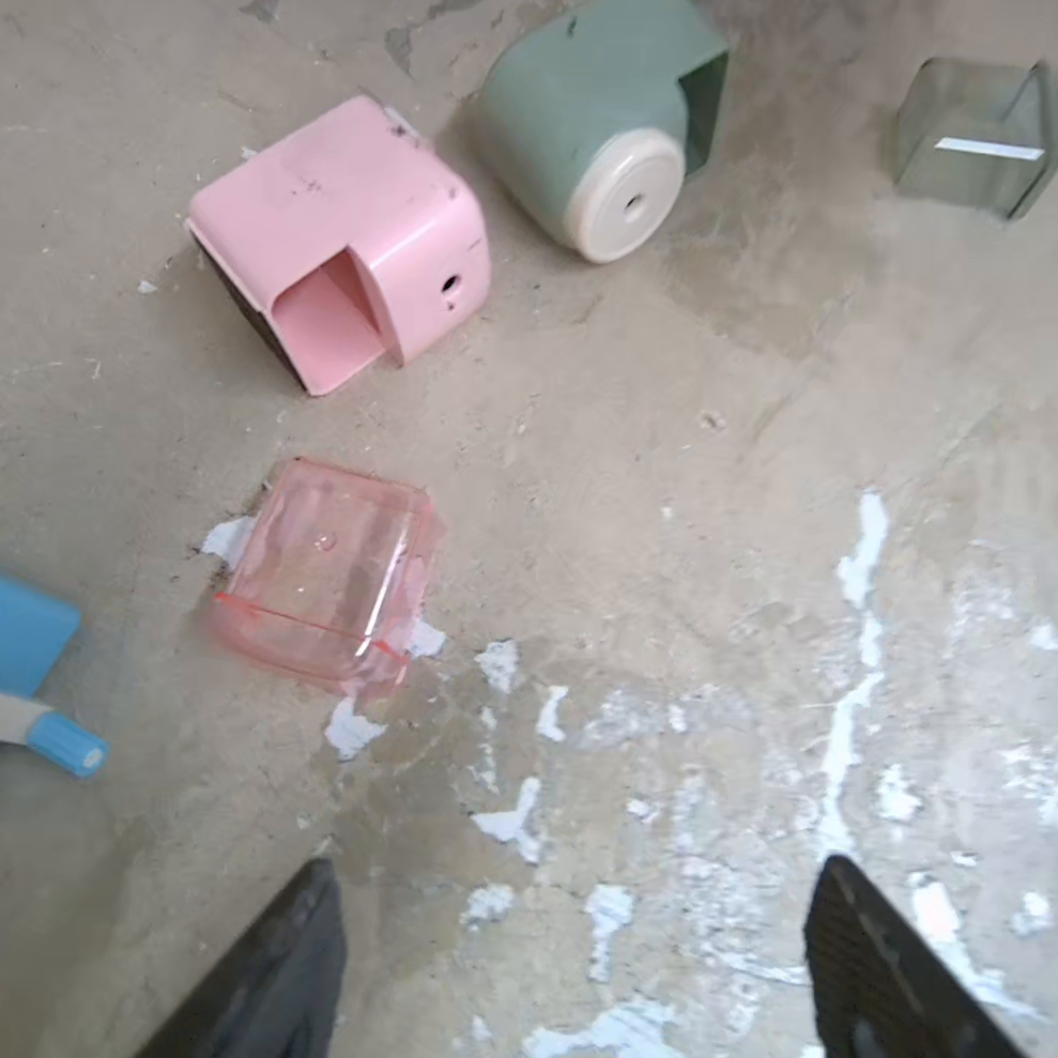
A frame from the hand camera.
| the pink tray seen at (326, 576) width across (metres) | 0.06 |
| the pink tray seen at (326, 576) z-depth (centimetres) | 24 |
